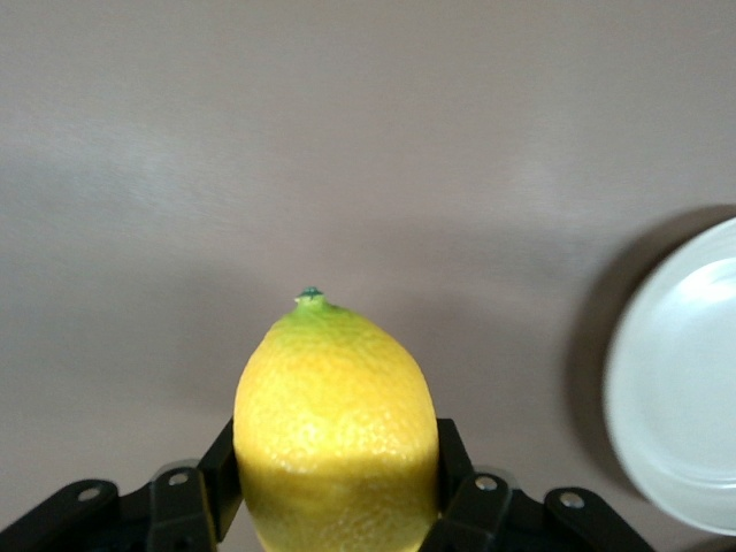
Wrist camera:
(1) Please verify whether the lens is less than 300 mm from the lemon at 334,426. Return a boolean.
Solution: true
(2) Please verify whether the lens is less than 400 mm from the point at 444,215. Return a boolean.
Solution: true
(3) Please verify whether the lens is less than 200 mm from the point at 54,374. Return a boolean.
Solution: false
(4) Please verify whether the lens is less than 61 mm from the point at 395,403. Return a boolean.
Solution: false
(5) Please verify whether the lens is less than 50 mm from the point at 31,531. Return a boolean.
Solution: false
